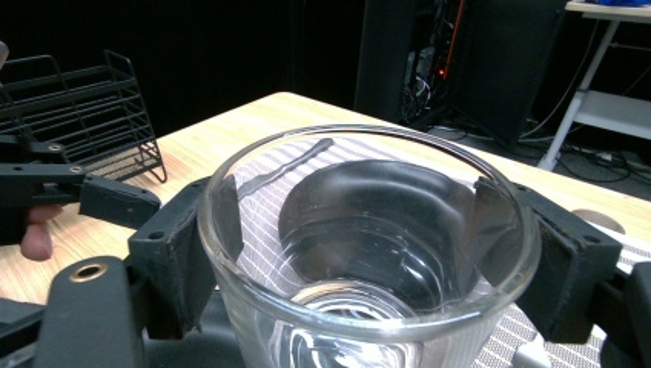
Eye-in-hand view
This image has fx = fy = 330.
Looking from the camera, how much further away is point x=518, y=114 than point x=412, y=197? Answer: Approx. 1339 mm.
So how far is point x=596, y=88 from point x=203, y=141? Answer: Approx. 1801 mm.
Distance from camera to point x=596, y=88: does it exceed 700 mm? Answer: Yes.
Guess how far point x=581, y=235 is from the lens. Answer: Approx. 69 mm.
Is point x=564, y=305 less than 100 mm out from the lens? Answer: Yes.
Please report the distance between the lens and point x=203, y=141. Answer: Approx. 503 mm.
